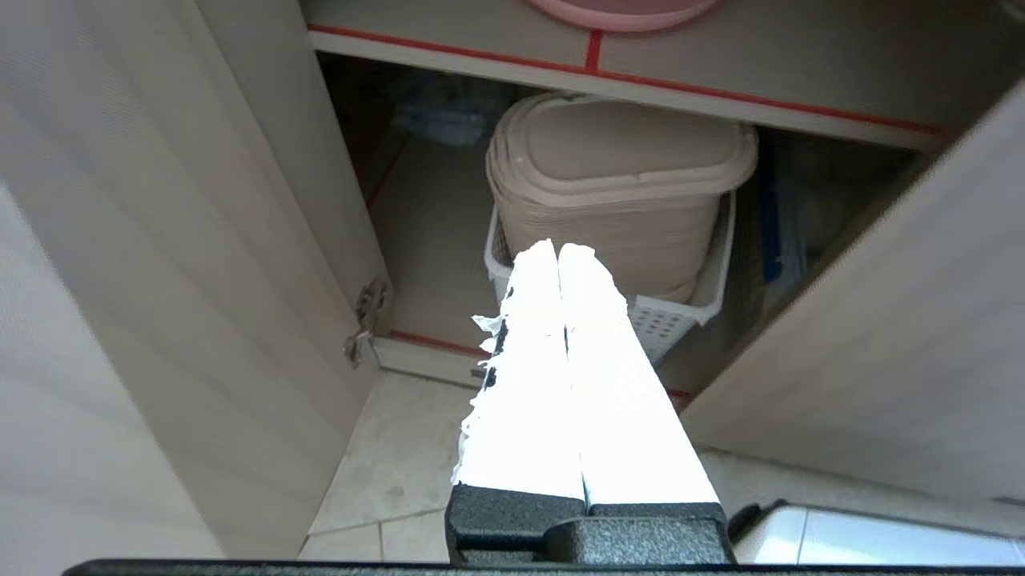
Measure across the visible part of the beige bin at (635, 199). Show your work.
Actual size: about 22.5 cm
Edge pixels: (488, 172), (715, 214)
Apparent size = sqrt((715 - 488)^2 + (214 - 172)^2) = 231 px
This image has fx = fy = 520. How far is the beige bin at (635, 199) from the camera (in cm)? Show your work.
Distance from the camera = focal length * actual size / apparent size = 520 * 22.5 / 231 = 50.6 cm
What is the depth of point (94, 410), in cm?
28.6
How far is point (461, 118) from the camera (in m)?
0.907
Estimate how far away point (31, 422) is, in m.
0.256
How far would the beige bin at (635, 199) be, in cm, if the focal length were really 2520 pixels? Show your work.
Distance from the camera = focal length * actual size / apparent size = 2520 * 22.5 / 231 = 245.5 cm
